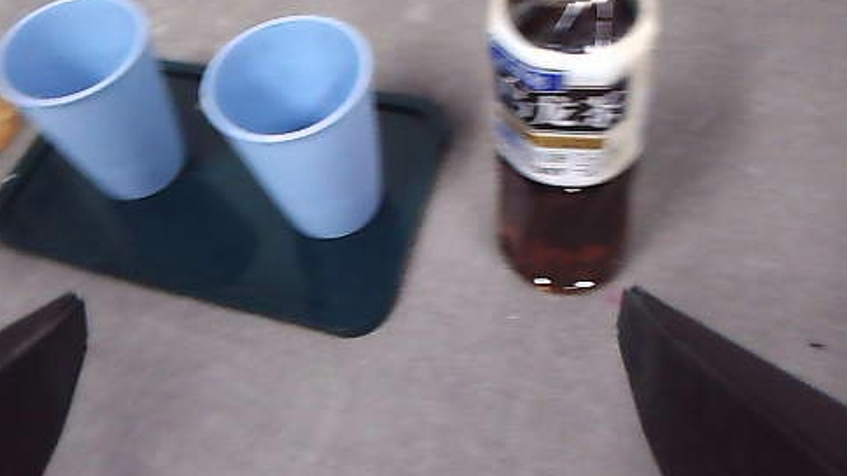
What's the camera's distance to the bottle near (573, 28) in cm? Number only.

27.1

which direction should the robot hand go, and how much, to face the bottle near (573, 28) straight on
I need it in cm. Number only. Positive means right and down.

[7.5, -0.5]

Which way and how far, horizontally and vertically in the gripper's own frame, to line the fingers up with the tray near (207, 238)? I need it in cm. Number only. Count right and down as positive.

[-8.3, 15.1]

